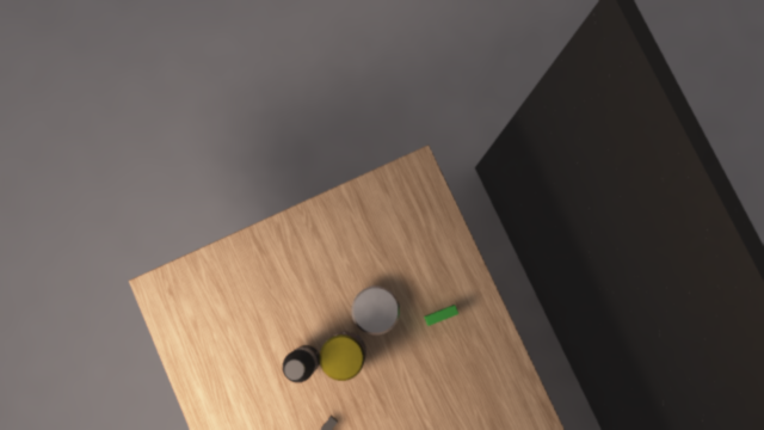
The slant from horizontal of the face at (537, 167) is 90°.
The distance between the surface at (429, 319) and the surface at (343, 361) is 17.5 centimeters.
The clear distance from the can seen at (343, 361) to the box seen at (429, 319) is 11.6 centimeters.
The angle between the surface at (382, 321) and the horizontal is 0°.
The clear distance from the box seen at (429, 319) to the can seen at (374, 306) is 4.4 centimeters.
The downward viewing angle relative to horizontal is 83°.
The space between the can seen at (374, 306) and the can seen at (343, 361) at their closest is 1.2 centimeters.
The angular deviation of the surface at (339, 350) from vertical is 90°.
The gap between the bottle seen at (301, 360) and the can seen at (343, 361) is 0.9 centimeters.
